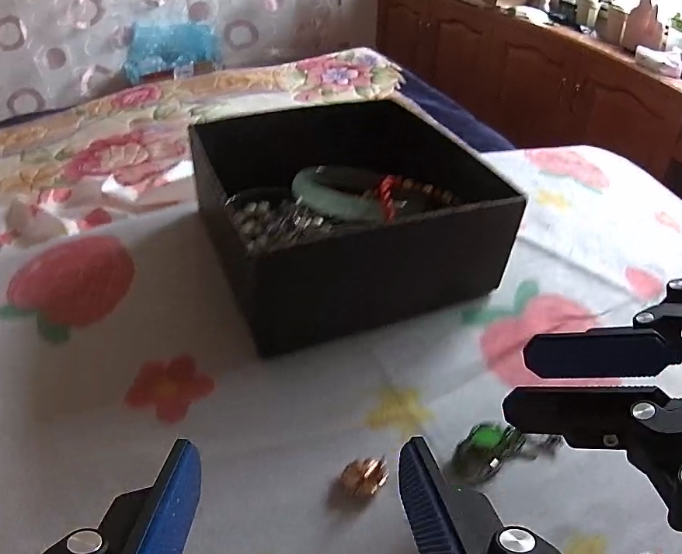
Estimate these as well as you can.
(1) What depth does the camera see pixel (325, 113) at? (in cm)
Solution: Pixel (325, 113) sits about 27.0 cm away.
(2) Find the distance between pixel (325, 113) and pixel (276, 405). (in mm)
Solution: I get 174 mm.
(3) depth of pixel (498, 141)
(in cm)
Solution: I'd estimate 105.8 cm.
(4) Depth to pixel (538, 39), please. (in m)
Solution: I'd say 1.350 m.
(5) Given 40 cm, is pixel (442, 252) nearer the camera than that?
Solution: Yes.
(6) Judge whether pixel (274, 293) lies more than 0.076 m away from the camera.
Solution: Yes.
